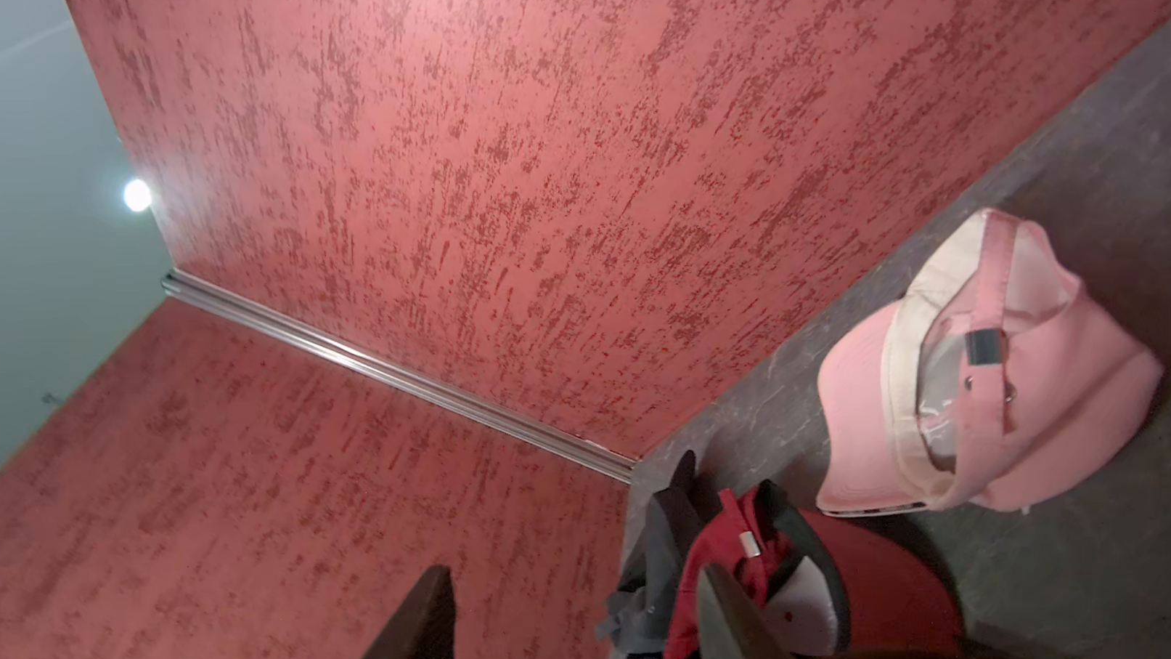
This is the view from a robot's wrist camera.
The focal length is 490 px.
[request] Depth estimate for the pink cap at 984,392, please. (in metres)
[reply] I'd estimate 0.291 metres.
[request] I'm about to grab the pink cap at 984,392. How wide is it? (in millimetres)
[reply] 206 millimetres wide.
